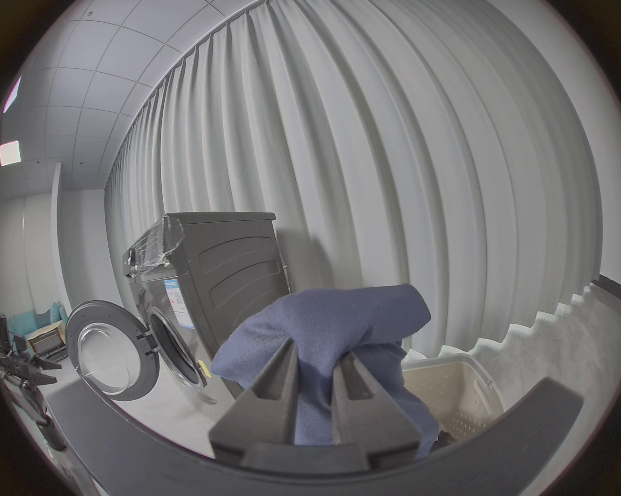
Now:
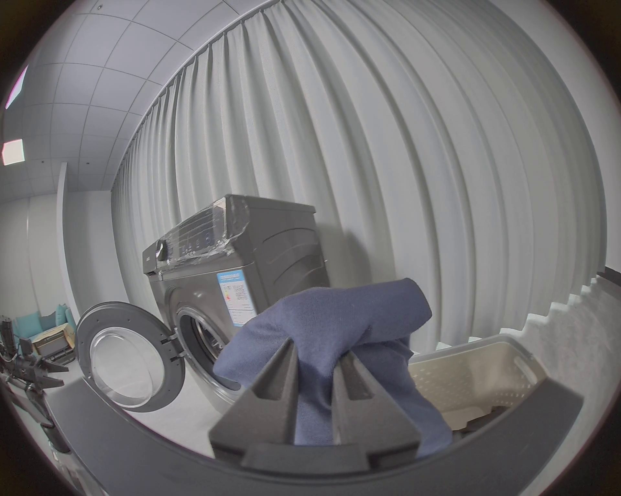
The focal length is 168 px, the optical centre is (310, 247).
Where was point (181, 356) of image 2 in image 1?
[155, 351]
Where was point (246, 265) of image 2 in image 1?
[181, 275]
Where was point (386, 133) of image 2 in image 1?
[353, 137]
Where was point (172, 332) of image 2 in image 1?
[147, 329]
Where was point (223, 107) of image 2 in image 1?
[202, 112]
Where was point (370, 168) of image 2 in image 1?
[337, 173]
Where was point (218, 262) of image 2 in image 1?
[163, 271]
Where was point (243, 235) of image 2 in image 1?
[177, 249]
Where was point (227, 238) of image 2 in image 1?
[163, 252]
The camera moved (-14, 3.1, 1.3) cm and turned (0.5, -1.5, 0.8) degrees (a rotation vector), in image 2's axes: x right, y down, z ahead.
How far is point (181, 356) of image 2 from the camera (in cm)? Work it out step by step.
In image 1: (155, 351)
Lens distortion: too large to triangulate
Estimated depth ≈ 47.2 cm
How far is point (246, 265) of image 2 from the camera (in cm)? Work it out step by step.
In image 1: (181, 275)
Lens distortion: too large to triangulate
Estimated depth ≈ 27.0 cm
